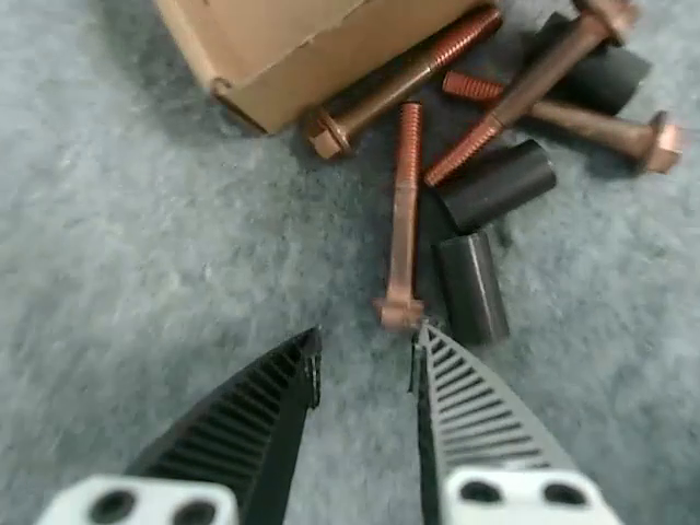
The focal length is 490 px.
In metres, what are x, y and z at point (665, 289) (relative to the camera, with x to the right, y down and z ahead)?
(0.101, 0.008, 0.158)

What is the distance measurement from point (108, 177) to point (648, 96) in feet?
0.624

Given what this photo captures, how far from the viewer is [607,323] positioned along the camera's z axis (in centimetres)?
16.0

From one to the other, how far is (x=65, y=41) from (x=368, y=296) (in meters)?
0.153

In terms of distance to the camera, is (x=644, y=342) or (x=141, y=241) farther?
(x=141, y=241)

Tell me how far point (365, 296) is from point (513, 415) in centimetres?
8.4

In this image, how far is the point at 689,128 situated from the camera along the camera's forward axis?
157 millimetres

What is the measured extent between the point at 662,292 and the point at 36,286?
22.4cm

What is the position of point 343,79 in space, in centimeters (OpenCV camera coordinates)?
(-0.2, -6.0, 16.2)

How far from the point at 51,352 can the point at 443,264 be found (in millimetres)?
153

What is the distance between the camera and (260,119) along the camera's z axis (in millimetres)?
158

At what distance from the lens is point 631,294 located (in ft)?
0.523

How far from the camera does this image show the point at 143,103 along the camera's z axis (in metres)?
0.185

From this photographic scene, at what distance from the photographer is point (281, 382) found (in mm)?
110

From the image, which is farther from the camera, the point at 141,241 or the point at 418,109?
the point at 141,241

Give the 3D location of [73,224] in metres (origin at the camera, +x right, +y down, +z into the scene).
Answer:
(-0.106, -0.015, 0.190)

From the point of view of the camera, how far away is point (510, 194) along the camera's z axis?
152mm

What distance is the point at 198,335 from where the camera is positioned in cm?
18.2

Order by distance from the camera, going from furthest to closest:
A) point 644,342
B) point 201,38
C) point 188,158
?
1. point 188,158
2. point 644,342
3. point 201,38

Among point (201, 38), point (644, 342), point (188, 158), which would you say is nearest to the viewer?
point (201, 38)

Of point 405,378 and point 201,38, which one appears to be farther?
point 405,378

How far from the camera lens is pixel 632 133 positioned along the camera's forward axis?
0.149m

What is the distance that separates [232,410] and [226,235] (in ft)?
0.308
